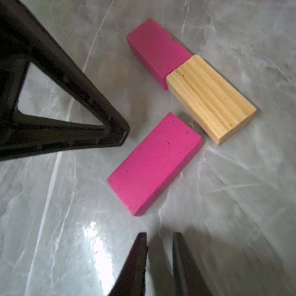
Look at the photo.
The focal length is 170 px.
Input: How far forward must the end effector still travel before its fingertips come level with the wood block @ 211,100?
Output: 4.8 centimeters
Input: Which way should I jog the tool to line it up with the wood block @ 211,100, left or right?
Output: right
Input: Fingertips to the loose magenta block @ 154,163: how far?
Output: 4.2 centimeters
